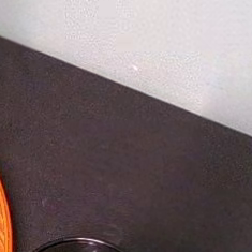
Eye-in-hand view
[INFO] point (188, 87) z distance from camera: 0.345 m
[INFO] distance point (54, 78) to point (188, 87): 0.113 m
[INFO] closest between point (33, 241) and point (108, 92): Point (33, 241)
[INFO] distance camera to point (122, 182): 0.289 m
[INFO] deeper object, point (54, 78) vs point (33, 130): Point (54, 78)
